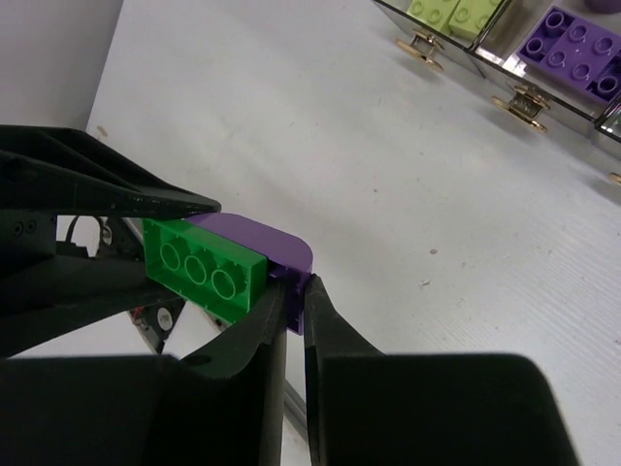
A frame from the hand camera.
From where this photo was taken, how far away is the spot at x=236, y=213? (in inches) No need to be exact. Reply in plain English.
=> The depth of the spot at x=236, y=213 is 17 inches.
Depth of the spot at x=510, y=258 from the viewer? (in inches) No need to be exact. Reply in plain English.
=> The spot at x=510, y=258 is at a depth of 11 inches.
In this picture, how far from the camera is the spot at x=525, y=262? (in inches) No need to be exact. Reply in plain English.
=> The camera sees the spot at x=525, y=262 at a depth of 11 inches.
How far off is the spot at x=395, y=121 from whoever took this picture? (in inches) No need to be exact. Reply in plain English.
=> From where the picture was taken, the spot at x=395, y=121 is about 12 inches away.
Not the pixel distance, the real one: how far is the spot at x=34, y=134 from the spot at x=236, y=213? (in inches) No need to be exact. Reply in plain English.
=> The straight-line distance between the spot at x=34, y=134 and the spot at x=236, y=213 is 11 inches.
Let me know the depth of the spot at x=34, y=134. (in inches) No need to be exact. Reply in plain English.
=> The spot at x=34, y=134 sits 6 inches from the camera.
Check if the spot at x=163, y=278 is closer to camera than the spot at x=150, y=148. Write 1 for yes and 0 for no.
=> 1
